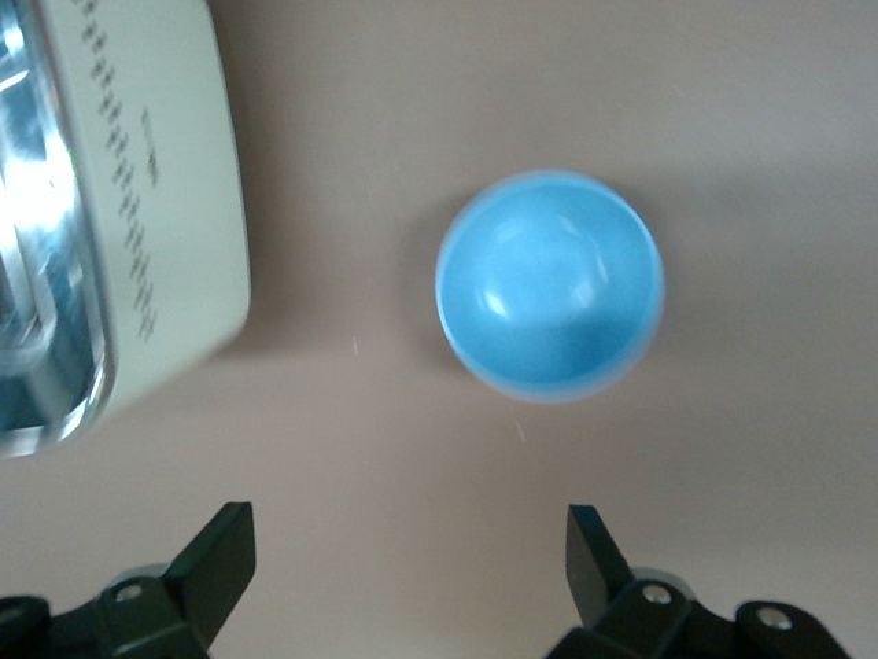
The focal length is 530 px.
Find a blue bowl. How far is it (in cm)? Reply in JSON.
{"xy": [550, 282], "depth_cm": 35.6}
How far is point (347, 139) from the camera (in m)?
0.354
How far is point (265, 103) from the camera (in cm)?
34.9
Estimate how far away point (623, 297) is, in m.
0.345
